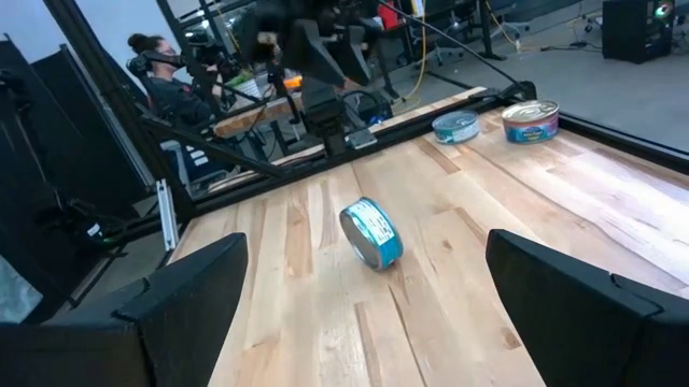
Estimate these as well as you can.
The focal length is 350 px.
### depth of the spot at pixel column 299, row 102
Roughly 167 centimeters

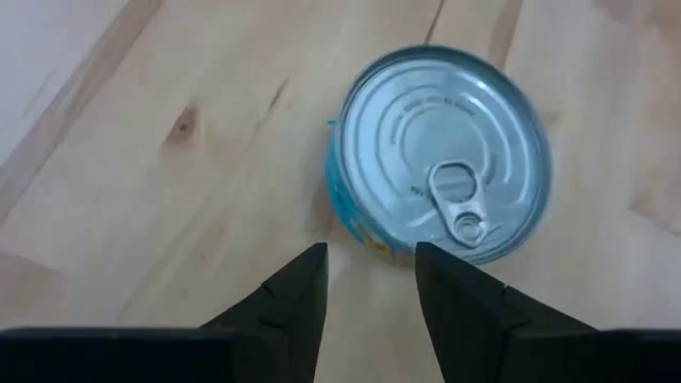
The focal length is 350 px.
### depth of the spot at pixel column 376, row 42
Roughly 17 centimeters

